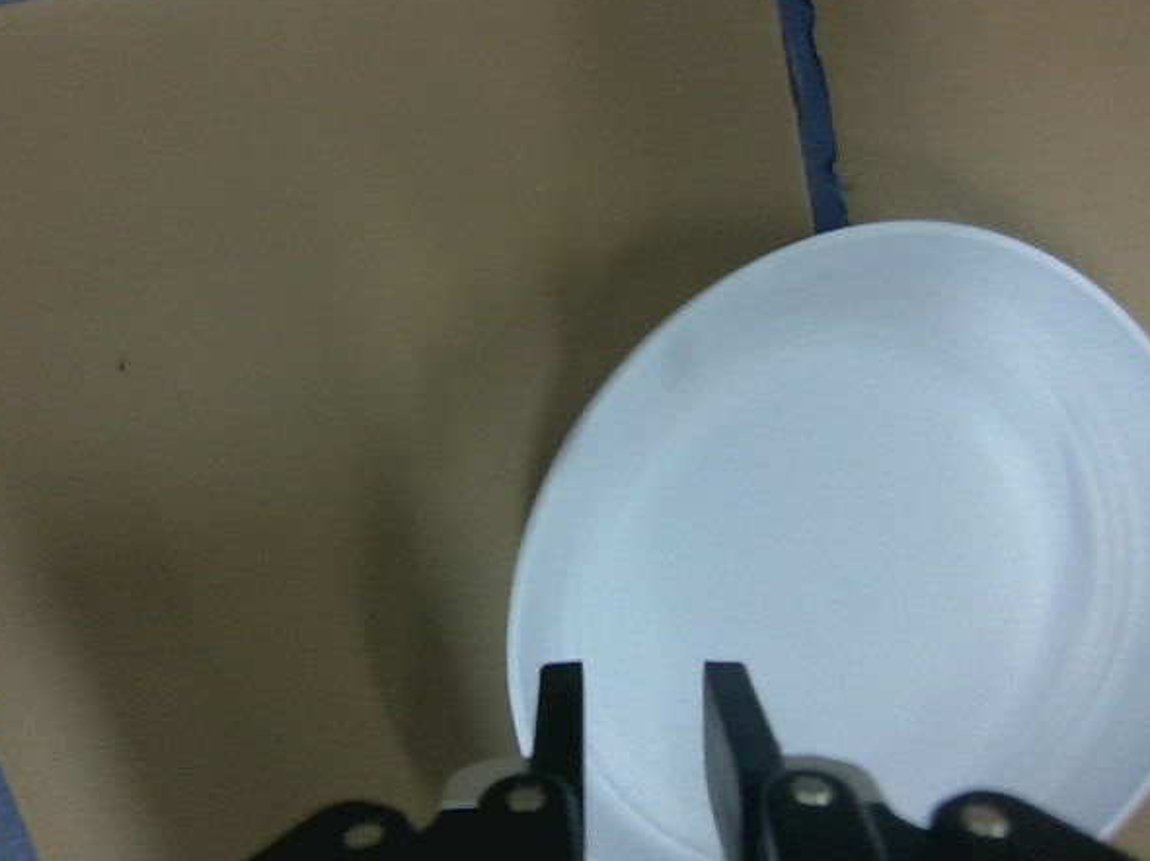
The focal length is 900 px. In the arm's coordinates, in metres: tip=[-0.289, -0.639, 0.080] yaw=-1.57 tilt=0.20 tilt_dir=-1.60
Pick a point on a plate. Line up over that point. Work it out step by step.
Plate: pixel (885, 476)
Spot straight below the gripper: (564, 586)
Offset right in the picture ≈ 0.093 m
Offset up in the picture ≈ 0.022 m
Picture right, in the arm's axes = (cos(yaw), sin(yaw)) = (cos(-1.57), sin(-1.57)) = (0.001, -1.000)
Picture up, in the arm's axes = (-sin(yaw), cos(yaw)) = (1.000, 0.001)
Move = offset right * picture right + offset up * picture up = 0.093 * (0.001, -1.000) + 0.022 * (1.000, 0.001) = (0.022, -0.093) m
New position = tip + move = (-0.289, -0.639) + (0.022, -0.093) = (-0.267, -0.732) m
Length of the move = sqrt(0.022^2 + (-0.093)^2) = 0.096 m
Lined up to begin with (within 0.02 m)? 0.096 >= 0.02, so no
